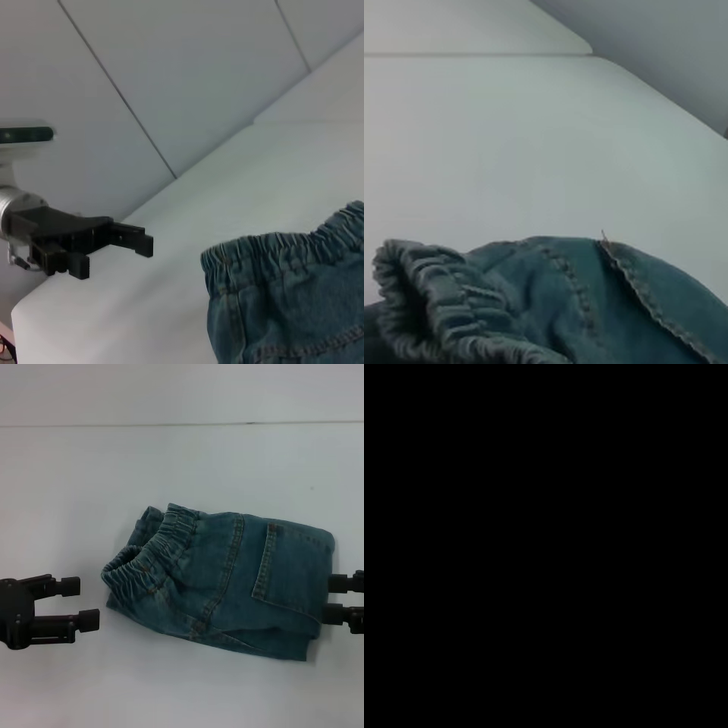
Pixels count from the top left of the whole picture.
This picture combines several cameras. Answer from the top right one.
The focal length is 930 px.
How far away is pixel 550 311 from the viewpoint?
0.41 meters

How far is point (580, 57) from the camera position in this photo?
87.6cm

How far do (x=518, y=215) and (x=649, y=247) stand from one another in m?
0.09

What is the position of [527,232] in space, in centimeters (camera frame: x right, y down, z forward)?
(-1.0, 2.8, 52.7)

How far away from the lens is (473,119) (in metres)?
0.63

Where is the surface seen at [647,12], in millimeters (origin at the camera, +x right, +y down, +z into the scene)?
(104, -174, 939)

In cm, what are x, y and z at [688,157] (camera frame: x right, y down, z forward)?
(11.9, -2.0, 76.7)

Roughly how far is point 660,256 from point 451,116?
6.47 inches

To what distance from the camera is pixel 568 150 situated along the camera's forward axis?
0.66m

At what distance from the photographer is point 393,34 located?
2.282ft

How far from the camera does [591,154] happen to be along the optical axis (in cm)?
67.1

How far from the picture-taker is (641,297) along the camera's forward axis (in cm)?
43.6

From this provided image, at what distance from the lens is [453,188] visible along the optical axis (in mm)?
531

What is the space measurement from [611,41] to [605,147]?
292mm

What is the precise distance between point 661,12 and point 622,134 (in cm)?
24.4

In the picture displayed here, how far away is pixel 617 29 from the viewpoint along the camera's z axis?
957mm
